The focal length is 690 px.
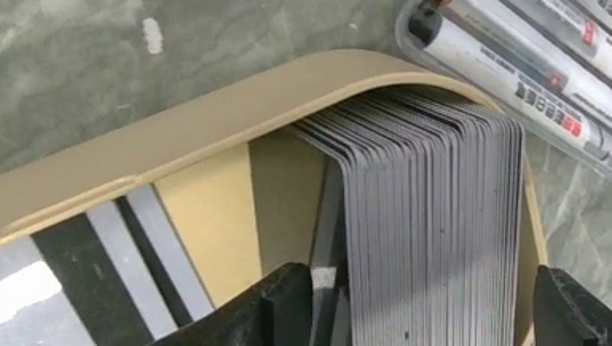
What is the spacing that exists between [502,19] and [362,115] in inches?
2.34

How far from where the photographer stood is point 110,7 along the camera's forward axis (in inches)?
6.67

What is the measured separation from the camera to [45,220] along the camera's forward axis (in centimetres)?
13.6

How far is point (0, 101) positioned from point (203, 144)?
0.180 feet

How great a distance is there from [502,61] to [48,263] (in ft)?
0.423

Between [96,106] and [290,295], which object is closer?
[290,295]

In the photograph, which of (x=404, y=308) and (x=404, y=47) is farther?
(x=404, y=47)

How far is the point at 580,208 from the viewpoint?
232 millimetres

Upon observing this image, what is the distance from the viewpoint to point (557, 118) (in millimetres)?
199

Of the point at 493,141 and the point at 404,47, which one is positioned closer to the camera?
the point at 493,141

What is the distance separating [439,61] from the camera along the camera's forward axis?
0.603ft

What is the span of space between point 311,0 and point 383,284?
7.8 centimetres

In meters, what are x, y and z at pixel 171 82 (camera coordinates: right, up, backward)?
(-0.031, 0.022, -0.179)

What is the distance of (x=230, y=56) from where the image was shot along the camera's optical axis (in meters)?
0.180

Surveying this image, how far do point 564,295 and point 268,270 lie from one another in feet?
0.331

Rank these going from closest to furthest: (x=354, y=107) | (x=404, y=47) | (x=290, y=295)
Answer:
(x=290, y=295) < (x=354, y=107) < (x=404, y=47)

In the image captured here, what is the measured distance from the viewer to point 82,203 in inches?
5.43

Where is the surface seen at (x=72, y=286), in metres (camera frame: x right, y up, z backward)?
(-0.057, -0.029, -0.188)

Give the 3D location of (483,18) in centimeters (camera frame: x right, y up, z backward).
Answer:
(4.8, 4.2, -18.2)

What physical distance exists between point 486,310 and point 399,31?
74mm

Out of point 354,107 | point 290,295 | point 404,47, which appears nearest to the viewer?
point 290,295

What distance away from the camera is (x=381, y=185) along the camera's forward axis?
137 mm

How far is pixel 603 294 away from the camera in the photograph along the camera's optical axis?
0.251 meters
